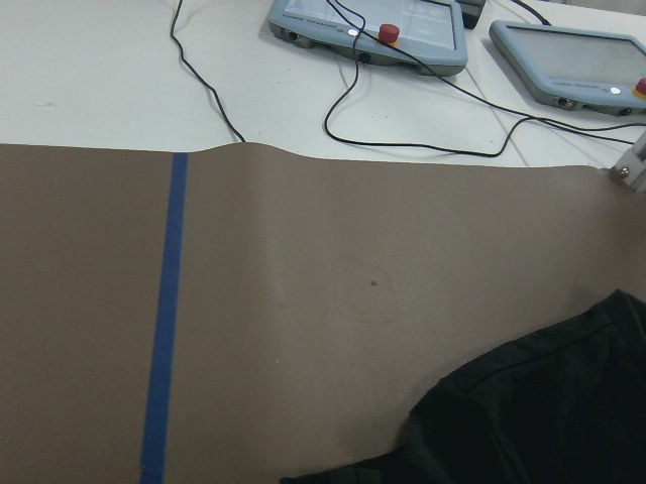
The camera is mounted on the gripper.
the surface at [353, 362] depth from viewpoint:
0.25 m
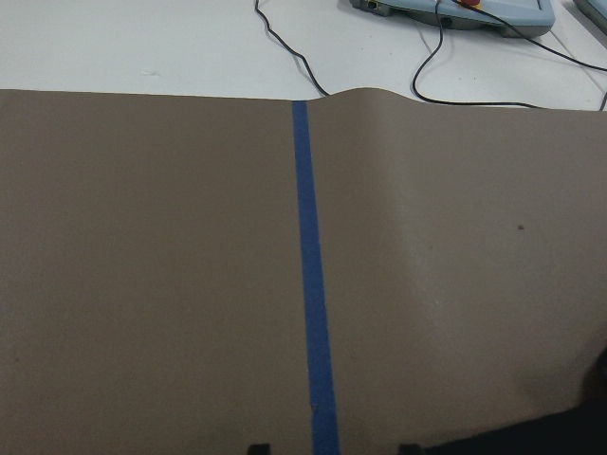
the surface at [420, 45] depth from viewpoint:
0.60 m
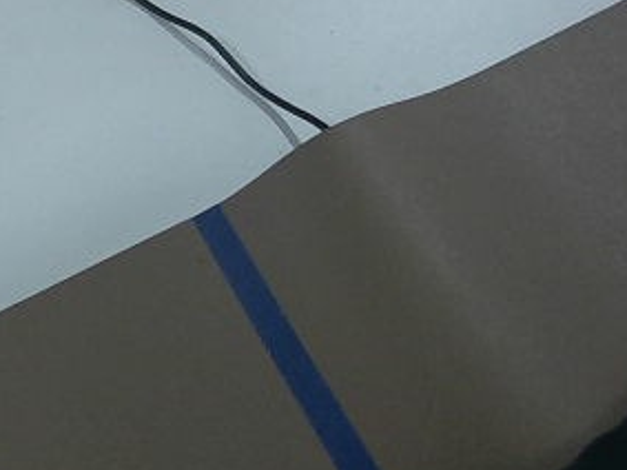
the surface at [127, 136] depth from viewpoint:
0.48 m
